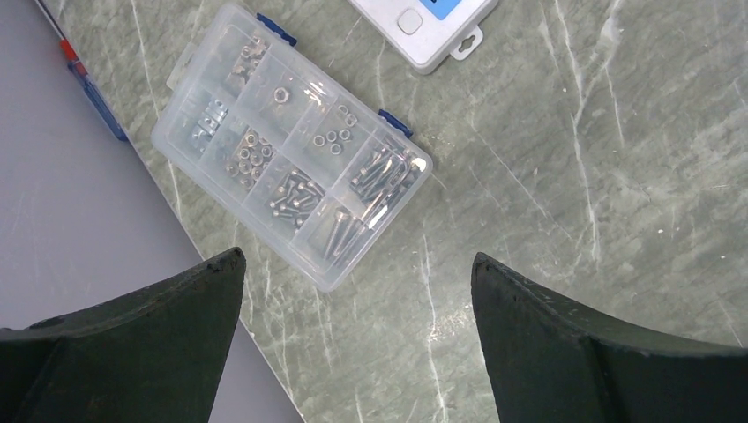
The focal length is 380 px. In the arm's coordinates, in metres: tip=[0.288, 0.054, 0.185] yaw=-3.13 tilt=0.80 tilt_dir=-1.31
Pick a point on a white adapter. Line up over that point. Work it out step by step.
White adapter: at (430, 28)
Where the gripper would land: (418, 210)
Error right in the picture ~ 0.011 m
Error up in the picture ~ 0.133 m
Picture right, in the arm's axes = (cos(yaw), sin(yaw)) = (cos(-3.13), sin(-3.13)) = (-1.000, -0.012)
Picture up, in the arm's axes = (-sin(yaw), cos(yaw)) = (0.012, -1.000)
Move = error right * picture right + error up * picture up = 0.011 * (-1.000, -0.012) + 0.133 * (0.012, -1.000) = (-0.009, -0.133) m
New position = tip + move = (0.288, 0.054) + (-0.009, -0.133) = (0.279, -0.079) m
Length of the move = sqrt((-0.009)**2 + (-0.133)**2) = 0.133 m
Lined up before the move (within 0.02 m)? 0.133 >= 0.02, so no
